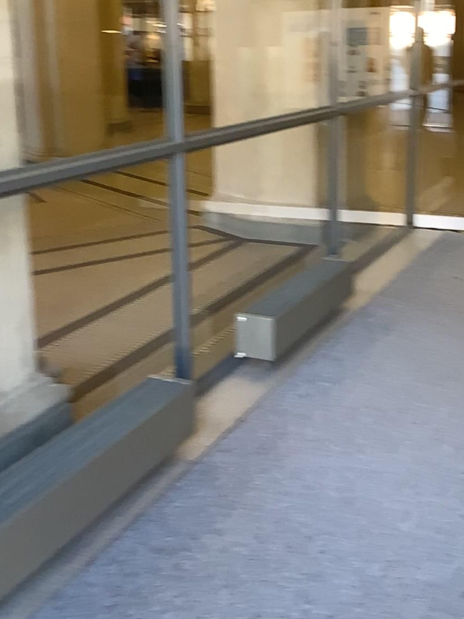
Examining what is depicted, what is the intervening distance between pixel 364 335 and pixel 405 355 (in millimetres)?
346

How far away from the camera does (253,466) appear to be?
3.28m

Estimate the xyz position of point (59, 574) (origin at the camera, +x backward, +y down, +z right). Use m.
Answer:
(-2.69, 0.77, -0.50)

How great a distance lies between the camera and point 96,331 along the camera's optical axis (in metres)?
4.73

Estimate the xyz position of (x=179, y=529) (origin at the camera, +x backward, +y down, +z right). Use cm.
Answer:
(-290, 70, -17)

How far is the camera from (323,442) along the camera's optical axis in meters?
3.46

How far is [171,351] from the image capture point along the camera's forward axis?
3.63 metres

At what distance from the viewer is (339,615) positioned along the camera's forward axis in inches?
96.9

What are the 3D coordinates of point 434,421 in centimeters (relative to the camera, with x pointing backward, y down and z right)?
(-360, 46, 83)

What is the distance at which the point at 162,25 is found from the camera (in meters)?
3.37

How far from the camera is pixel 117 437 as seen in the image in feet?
9.81

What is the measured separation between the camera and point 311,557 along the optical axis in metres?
2.72

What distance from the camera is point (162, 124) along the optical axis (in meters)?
3.47
